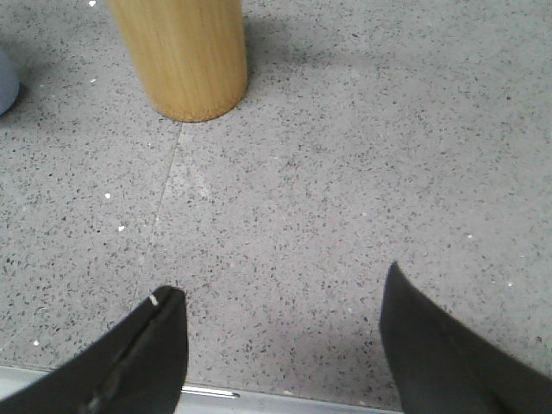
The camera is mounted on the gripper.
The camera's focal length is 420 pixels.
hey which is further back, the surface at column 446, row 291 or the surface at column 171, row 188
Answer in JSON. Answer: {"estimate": "surface at column 171, row 188"}
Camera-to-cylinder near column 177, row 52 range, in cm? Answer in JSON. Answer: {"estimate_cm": 25.9}
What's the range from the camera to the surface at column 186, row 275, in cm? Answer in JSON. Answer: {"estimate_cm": 25.9}
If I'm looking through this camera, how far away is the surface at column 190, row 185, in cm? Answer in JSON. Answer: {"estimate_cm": 28.9}
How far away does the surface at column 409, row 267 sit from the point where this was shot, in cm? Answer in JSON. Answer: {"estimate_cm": 25.7}
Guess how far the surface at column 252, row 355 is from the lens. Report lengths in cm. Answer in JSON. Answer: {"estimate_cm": 23.7}
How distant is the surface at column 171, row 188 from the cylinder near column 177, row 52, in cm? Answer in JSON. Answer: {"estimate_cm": 8.8}
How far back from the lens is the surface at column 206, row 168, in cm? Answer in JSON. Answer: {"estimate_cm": 29.5}
